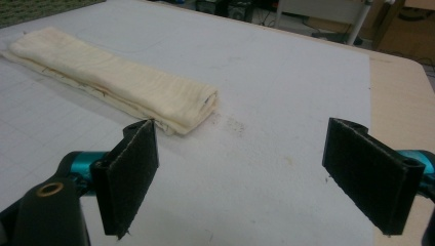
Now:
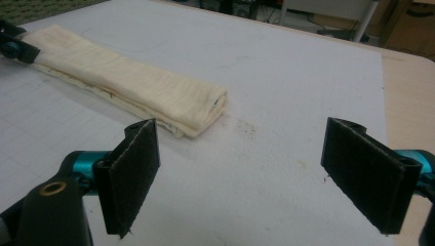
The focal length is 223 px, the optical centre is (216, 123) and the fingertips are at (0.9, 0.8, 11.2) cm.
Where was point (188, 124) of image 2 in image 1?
[179, 122]
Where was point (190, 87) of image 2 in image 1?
[182, 87]
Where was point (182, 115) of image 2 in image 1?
[173, 113]
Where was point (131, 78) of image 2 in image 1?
[124, 77]
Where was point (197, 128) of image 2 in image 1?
[188, 126]
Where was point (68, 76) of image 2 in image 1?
[61, 75]
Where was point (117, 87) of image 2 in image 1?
[110, 86]
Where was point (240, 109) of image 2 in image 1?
[230, 107]
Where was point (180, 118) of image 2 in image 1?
[171, 116]
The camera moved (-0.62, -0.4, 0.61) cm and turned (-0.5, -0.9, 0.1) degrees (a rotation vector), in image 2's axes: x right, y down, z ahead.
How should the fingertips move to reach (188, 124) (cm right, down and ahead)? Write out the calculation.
Same point in image 1: (179, 122)
Lens distortion: small
With the camera's turn undone = (179, 122) rotated by (0.5, 0.9, -0.1) degrees = (183, 120)
Shift in x = 183 − 188 = -5 px, too small to triangulate
Estimated depth ≈ 20.4 cm
Right of the camera = (x − centre x) × depth ÷ focal length = (188 − 216) × 20.4 ÷ 223 = -2.6 cm
Down from the camera = (y − centre y) × depth ÷ focal length = (124 − 123) × 20.4 ÷ 223 = 0.1 cm
From the fingertips = (right, down, depth) − fingertips = (-2.6, 0.1, 20.4) − (0.9, 0.8, 11.2) = (-3.5, -0.7, 9.2) cm
Would the fingertips close on that exact spot? no
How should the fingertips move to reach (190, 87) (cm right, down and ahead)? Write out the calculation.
Same point in image 1: (182, 87)
Lens distortion: small
With the camera's turn undone = (182, 87) rotated by (0.5, 0.9, -0.1) degrees = (185, 85)
Shift in x = 185 − 190 = -5 px, too small to triangulate
Estimated depth ≈ 24.1 cm
Right of the camera = (x − centre x) × depth ÷ focal length = (190 − 216) × 24.1 ÷ 223 = -2.8 cm
Down from the camera = (y − centre y) × depth ÷ focal length = (87 − 123) × 24.1 ÷ 223 = -3.9 cm
From the fingertips = (right, down, depth) − fingertips = (-2.8, -3.9, 24.1) − (0.9, 0.8, 11.2) = (-3.7, -4.7, 12.9) cm
Would the fingertips close on that exact spot? no
